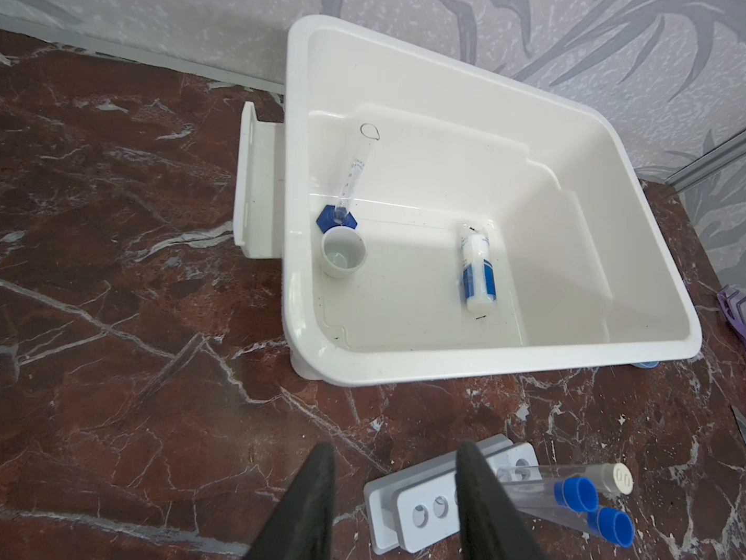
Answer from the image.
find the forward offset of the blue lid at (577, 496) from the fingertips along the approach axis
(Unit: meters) 0.055 meters in the pointing direction.
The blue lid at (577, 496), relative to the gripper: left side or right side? Right, as far as I can tell.
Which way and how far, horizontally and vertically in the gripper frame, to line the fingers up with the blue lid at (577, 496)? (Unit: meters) Shift 0.100 meters right and 0.105 meters down.
